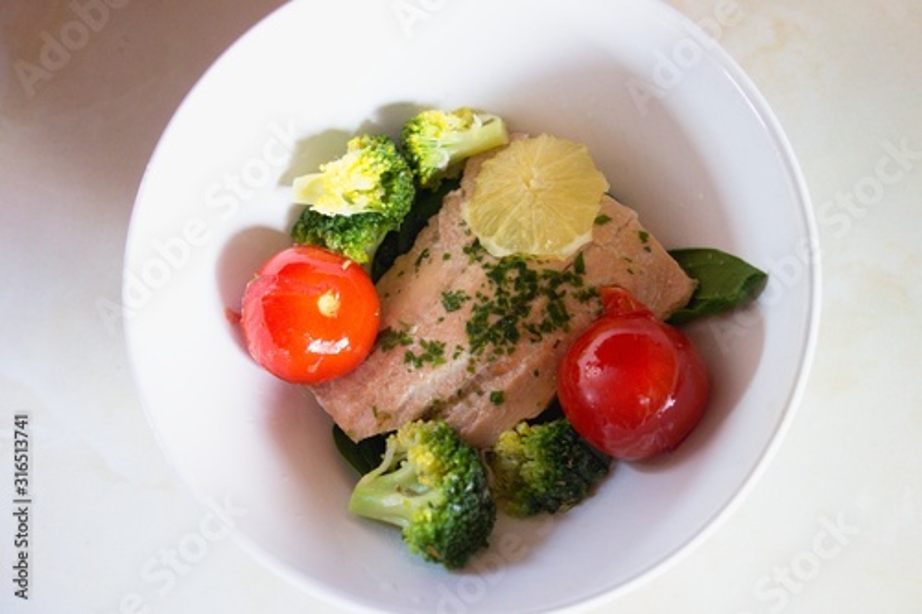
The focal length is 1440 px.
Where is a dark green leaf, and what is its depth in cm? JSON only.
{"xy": [716, 283], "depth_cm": 46.0}
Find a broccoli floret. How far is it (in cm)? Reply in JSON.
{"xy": [430, 493], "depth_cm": 45.5}
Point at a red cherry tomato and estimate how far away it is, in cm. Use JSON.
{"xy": [633, 382], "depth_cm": 44.3}
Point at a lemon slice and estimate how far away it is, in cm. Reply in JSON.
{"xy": [535, 200], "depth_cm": 47.7}
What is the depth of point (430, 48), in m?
0.480
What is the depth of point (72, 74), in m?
0.547
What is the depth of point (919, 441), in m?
0.520
